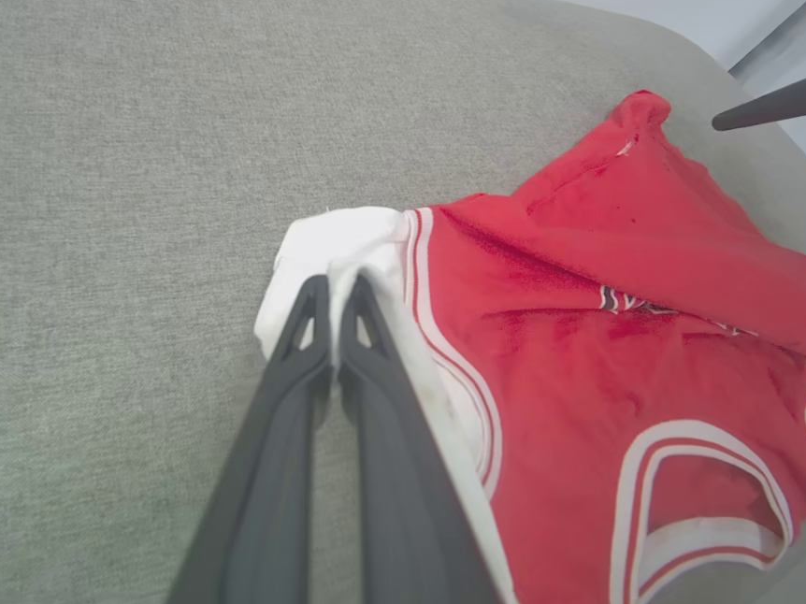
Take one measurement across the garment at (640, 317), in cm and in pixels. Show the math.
Real size ~ 22.8 cm
Endpoints: (572, 148), (740, 561)
Size in pixels = sqrt((740 - 572)**2 + (561 - 148)**2) = 446 px
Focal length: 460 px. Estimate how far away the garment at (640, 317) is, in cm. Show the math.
Depth = focal length * real size / size in pixels = 460 * 22.8 / 446 = 23.5 cm
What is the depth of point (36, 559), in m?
0.13
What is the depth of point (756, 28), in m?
0.88
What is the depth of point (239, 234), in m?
0.19
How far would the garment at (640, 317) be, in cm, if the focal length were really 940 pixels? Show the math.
Depth = focal length * real size / size in pixels = 940 * 22.8 / 446 = 48.1 cm
